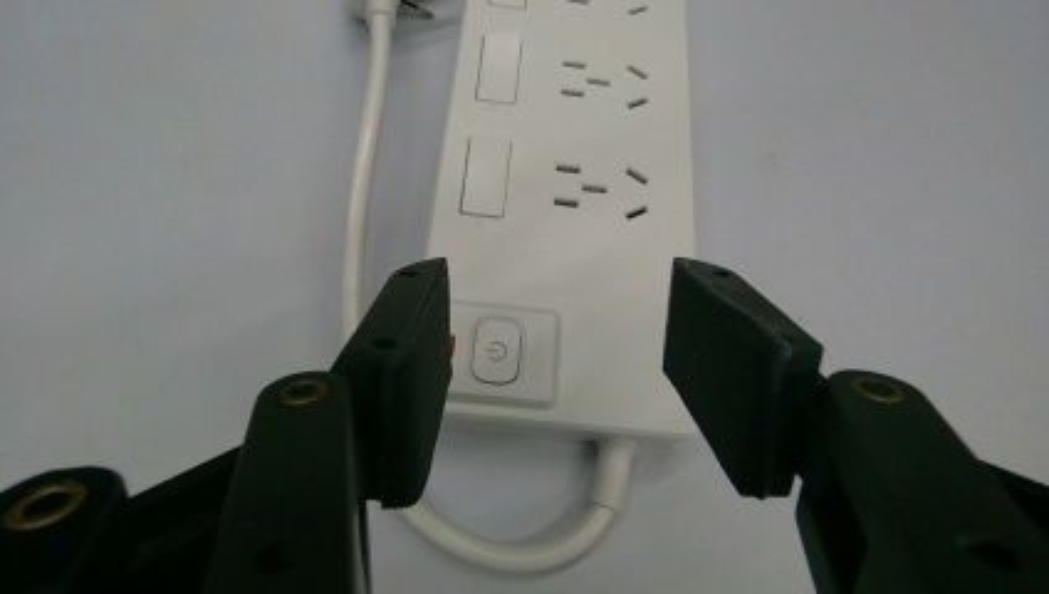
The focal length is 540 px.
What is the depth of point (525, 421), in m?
0.15
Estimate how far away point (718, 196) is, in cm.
20.7
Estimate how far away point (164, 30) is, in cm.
20.8
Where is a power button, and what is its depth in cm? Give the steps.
Position in the image: (496, 350)
Edge pixels: (493, 384), (500, 320)
Size in pixels = sqrt((500 - 493)**2 + (384 - 320)**2) = 64 px
True size ~ 1.8 cm
Depth = focal length * true size / size in pixels = 540 * 1.8 / 64 = 15.2 cm
